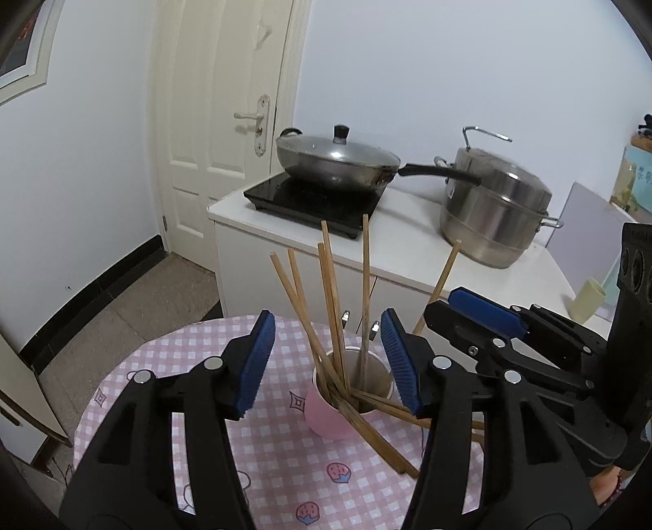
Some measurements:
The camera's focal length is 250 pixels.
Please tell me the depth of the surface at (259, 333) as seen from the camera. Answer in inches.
4.0 inches
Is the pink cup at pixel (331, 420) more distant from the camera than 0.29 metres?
nope
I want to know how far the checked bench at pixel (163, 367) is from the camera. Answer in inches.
10.9 inches
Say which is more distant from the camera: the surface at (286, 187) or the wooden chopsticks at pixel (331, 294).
the surface at (286, 187)
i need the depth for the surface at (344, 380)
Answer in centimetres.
23.8 centimetres
